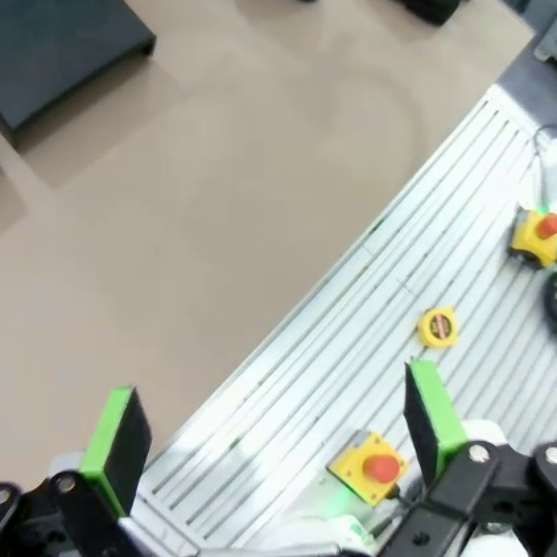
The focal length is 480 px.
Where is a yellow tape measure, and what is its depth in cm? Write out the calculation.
Pixel: (438, 325)
Opposite edges: (435, 307), (439, 347)
Apparent size = sqrt((439 - 435)^2 + (347 - 307)^2) = 40 px
Physical size ≈ 6.0 cm
Distance from the camera = focal length * physical size / apparent size = 480 * 6.0 / 40 = 72.0 cm
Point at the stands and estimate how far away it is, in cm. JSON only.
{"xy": [41, 24], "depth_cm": 50.1}
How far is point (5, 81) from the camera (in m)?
0.476
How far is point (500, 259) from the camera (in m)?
0.771
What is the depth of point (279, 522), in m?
0.570
